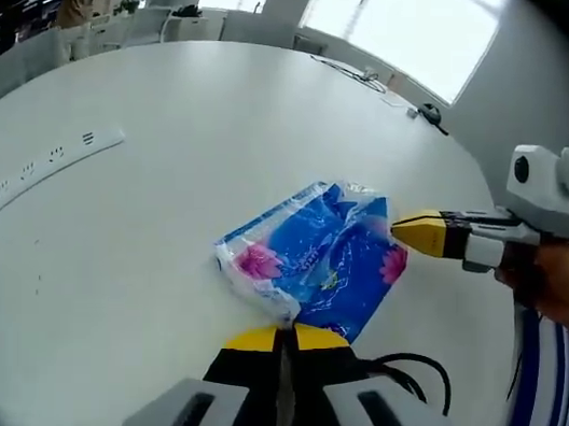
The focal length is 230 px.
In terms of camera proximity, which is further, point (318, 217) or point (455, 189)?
point (455, 189)

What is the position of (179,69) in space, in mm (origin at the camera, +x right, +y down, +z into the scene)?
(-209, -290, 351)

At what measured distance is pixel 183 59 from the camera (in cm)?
40.5

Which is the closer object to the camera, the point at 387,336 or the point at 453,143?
the point at 387,336

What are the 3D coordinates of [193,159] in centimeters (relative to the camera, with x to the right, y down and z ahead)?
(-8.4, -5.0, 19.3)

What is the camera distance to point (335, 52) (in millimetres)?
1823

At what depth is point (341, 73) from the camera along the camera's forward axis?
85.2 centimetres

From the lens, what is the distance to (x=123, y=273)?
4.34 inches

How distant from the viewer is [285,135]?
0.27 metres

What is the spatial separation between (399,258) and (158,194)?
0.20 metres

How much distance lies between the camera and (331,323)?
119 mm

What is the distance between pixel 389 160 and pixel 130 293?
0.38m

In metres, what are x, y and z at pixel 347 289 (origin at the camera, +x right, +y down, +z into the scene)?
(0.039, 0.048, 0.132)

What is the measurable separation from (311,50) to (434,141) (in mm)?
1758

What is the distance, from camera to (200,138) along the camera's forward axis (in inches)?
8.58

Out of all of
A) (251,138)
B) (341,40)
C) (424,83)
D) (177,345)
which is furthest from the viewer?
(341,40)

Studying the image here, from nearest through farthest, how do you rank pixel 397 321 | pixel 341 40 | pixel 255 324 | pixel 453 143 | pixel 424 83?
pixel 255 324 < pixel 397 321 < pixel 453 143 < pixel 424 83 < pixel 341 40

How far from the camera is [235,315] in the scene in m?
0.12

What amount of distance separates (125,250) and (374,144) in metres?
0.39

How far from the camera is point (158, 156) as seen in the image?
0.598 ft

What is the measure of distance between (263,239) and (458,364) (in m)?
0.23

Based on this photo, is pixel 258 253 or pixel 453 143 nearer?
pixel 258 253

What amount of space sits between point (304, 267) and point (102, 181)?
0.578ft
